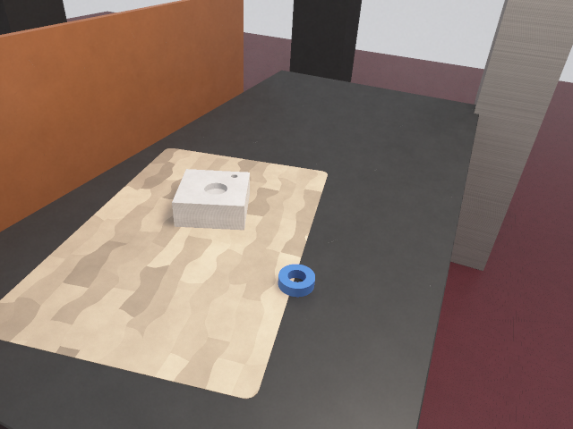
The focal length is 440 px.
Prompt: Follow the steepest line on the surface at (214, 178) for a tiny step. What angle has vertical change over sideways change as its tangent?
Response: 1°.

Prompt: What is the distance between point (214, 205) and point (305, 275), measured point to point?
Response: 24cm.

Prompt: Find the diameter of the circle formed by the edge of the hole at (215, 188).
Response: 5cm.

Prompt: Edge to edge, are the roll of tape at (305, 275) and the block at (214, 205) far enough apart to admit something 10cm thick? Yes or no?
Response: Yes.

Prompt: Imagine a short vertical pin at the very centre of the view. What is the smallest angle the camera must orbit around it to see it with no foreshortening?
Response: 34°.

